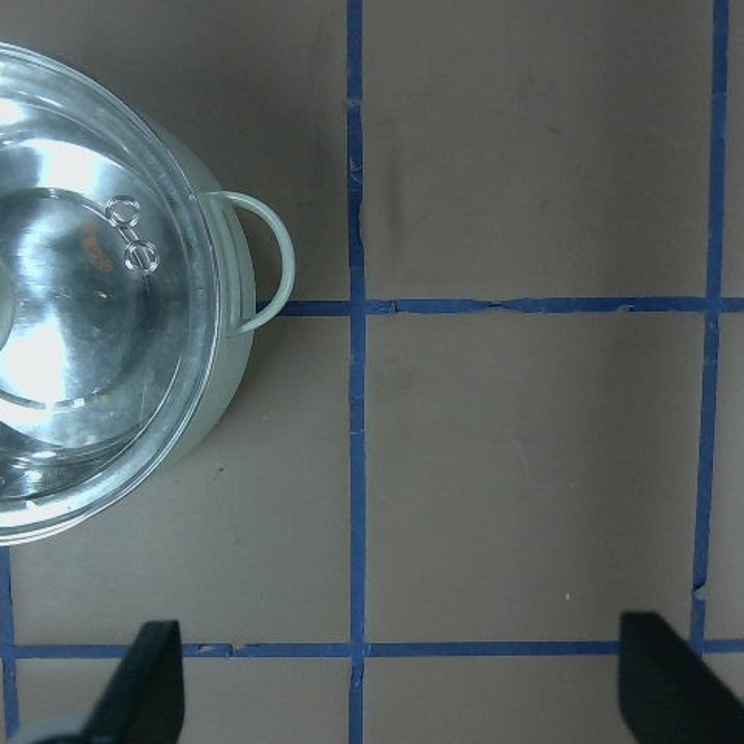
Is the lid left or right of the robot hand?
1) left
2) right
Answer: 1) left
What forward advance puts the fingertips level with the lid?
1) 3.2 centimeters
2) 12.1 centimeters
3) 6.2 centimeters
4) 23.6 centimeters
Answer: 4) 23.6 centimeters
